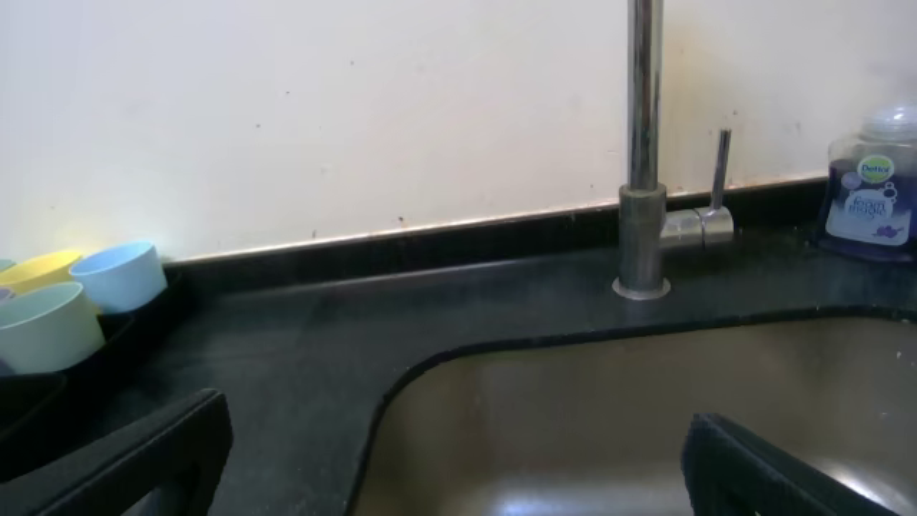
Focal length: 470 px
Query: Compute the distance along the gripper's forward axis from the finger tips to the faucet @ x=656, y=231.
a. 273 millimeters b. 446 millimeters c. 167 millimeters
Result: a. 273 millimeters
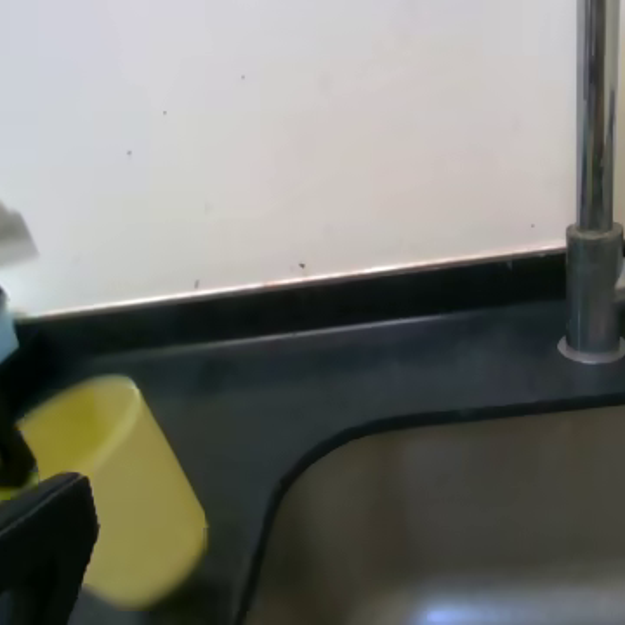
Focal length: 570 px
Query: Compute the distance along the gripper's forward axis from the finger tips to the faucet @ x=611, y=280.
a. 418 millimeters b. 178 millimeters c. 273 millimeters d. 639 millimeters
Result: c. 273 millimeters
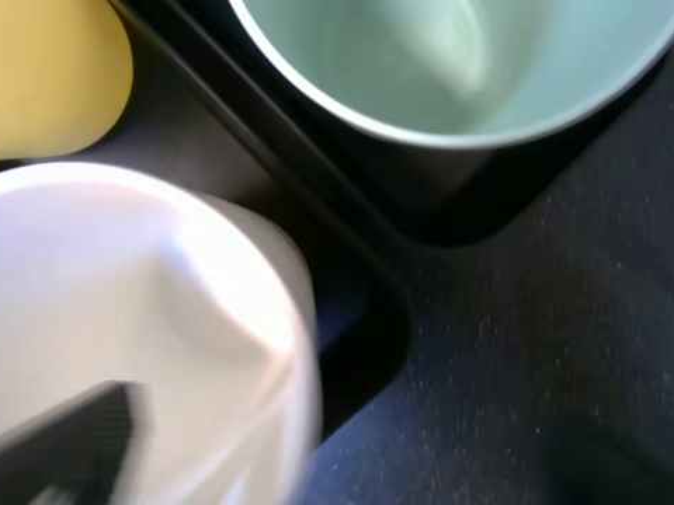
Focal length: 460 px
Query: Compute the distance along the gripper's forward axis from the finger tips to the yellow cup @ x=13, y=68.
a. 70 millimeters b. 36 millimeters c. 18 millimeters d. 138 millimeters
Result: c. 18 millimeters
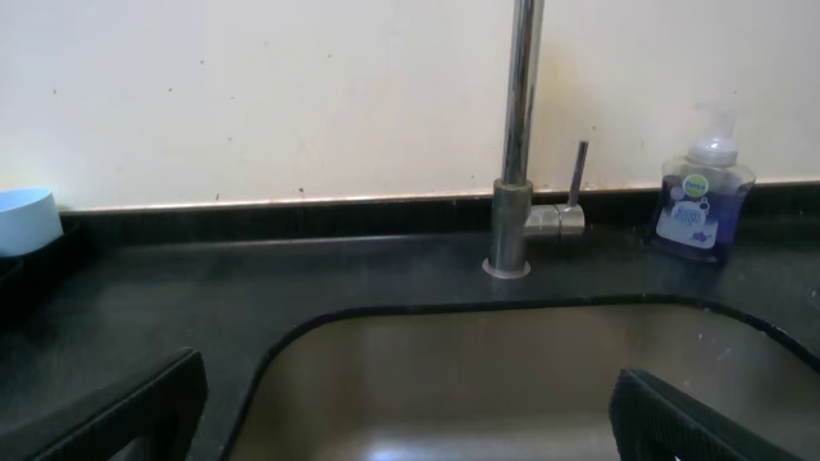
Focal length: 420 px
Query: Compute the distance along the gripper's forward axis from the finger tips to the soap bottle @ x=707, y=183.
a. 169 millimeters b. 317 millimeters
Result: b. 317 millimeters
